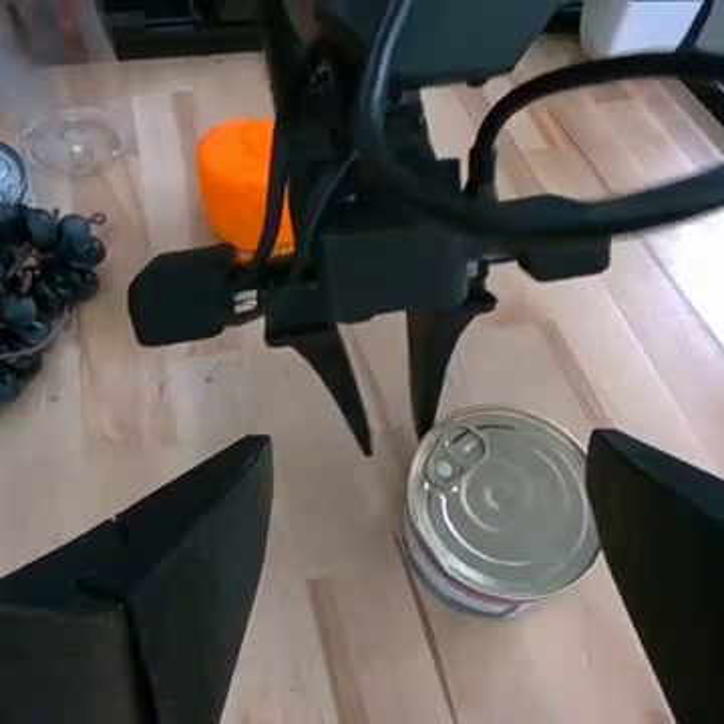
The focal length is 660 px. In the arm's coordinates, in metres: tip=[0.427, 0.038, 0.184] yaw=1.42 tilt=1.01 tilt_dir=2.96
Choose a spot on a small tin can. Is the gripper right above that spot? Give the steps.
Small tin can: pixel (499, 541)
Going straight down, the gripper lands at: (385, 688)
Error right in the picture: about 0.042 m
Error up in the picture: about 0.044 m
Picture right, in the arm's axes = (cos(yaw), sin(yaw)) = (cos(1.42), sin(1.42)) = (0.150, 0.989)
Picture up, in the arm's axes = (-sin(yaw), cos(yaw)) = (-0.989, 0.150)
Move = error right * picture right + error up * picture up = 0.042 * (0.150, 0.989) + 0.044 * (-0.989, 0.150) = (-0.037, 0.048) m
Goal = tip + move = (0.427, 0.038) + (-0.037, 0.048) = (0.390, 0.086) m
Length of the move = sqrt((-0.037)^2 + 0.048^2) = 0.061 m
Lined up (within 0.02 m)? 0.061 >= 0.02, so no
